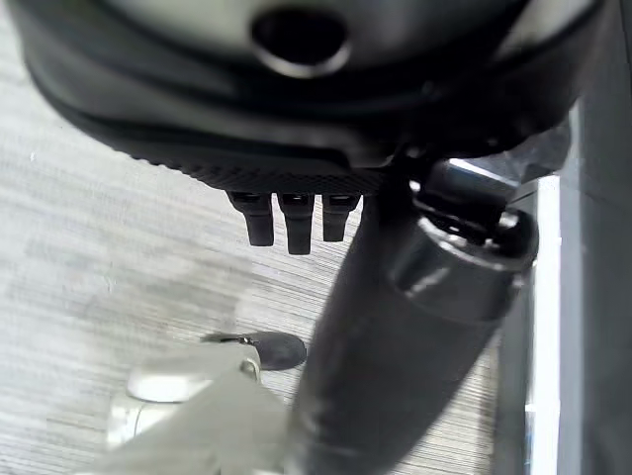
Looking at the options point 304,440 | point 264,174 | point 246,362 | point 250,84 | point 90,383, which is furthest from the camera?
point 90,383

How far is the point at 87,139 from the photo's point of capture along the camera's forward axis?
1.938 feet

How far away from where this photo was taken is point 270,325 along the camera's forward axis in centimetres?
59.5

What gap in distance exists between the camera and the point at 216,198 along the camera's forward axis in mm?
624

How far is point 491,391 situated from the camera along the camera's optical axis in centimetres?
61.5

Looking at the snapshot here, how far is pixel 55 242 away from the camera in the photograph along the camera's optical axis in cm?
53.9

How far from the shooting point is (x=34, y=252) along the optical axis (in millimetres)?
528

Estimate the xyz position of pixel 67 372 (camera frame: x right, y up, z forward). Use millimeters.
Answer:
(-401, -219, 502)

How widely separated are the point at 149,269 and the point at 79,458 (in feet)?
1.02

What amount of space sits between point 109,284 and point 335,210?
1.847 feet

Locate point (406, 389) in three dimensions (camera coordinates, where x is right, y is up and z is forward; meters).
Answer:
(0.022, -0.037, 0.071)

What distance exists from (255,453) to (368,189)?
0.445ft

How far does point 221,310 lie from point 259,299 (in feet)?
0.24

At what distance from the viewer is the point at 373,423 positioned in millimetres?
77

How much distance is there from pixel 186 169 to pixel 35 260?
2.072ft

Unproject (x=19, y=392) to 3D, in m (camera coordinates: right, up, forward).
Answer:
(-0.463, -0.242, 0.480)

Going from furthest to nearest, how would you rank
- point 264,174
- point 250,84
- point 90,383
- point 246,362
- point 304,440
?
point 90,383 > point 246,362 > point 304,440 > point 264,174 > point 250,84

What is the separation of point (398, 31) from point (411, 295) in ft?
0.15

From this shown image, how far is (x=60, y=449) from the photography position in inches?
18.75

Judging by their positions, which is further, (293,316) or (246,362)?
(293,316)

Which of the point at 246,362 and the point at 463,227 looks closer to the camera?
the point at 463,227

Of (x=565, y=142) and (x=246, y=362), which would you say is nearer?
(x=565, y=142)

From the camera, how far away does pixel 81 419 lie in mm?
492
